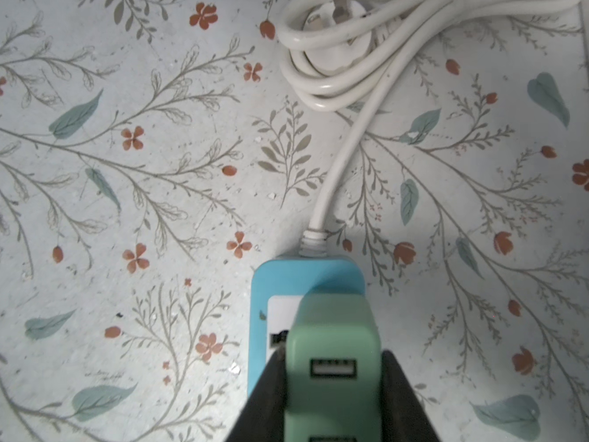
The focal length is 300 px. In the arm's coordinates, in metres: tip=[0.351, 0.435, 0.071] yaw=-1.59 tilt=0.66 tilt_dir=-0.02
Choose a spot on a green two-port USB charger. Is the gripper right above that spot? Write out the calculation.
Green two-port USB charger: at (332, 352)
Where the gripper would land: (331, 367)
Gap right in the image ~ 0.001 m
Gap up in the image ~ 0.009 m
Image right, in the arm's axes = (cos(yaw), sin(yaw)) = (cos(-1.59), sin(-1.59)) = (-0.019, -1.000)
Image up, in the arm's axes = (-sin(yaw), cos(yaw)) = (1.000, -0.019)
Move = gap right * image right + gap up * image up = 0.001 * (-0.019, -1.000) + 0.009 * (1.000, -0.019) = (0.009, -0.001) m
Goal = tip + move = (0.351, 0.435) + (0.009, -0.001) = (0.360, 0.434) m
Distance to move = sqrt(0.009**2 + (-0.001)**2) = 0.009 m
Lined up (within 0.02 m)? 0.009 < 0.02, so yes
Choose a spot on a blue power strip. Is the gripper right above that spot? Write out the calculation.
Blue power strip: at (275, 278)
Where the gripper would land: (331, 367)
Gap right in the image ~ -0.023 m
Gap up in the image ~ 0.025 m
Image right, in the arm's axes = (cos(yaw), sin(yaw)) = (cos(-1.59), sin(-1.59)) = (-0.019, -1.000)
Image up, in the arm's axes = (-sin(yaw), cos(yaw)) = (1.000, -0.019)
Move = gap right * image right + gap up * image up = -0.023 * (-0.019, -1.000) + 0.025 * (1.000, -0.019) = (0.025, 0.023) m
Goal = tip + move = (0.351, 0.435) + (0.025, 0.023) = (0.376, 0.458) m
Distance to move = sqrt(0.025**2 + 0.023**2) = 0.034 m
Lined up (within 0.02 m)? 0.034 >= 0.02, so no
